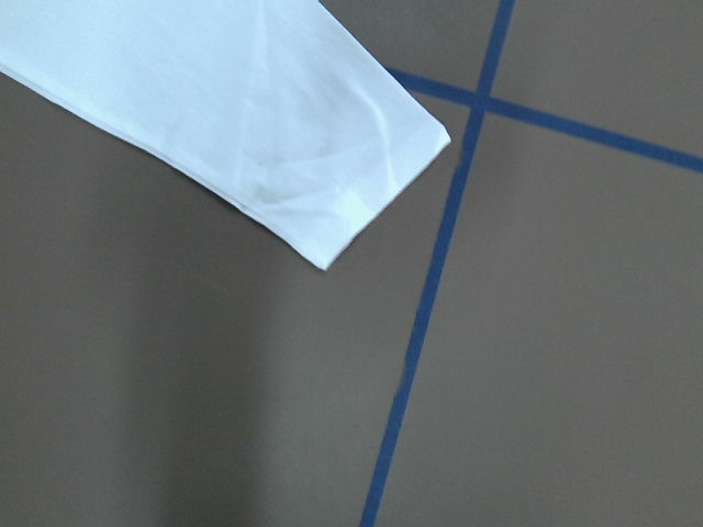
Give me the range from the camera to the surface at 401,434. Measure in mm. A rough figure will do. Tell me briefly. Its depth is about 354 mm.
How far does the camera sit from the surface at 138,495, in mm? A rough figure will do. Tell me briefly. About 347 mm from the camera.
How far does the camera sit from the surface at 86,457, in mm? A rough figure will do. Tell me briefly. The surface at 86,457 sits about 344 mm away.
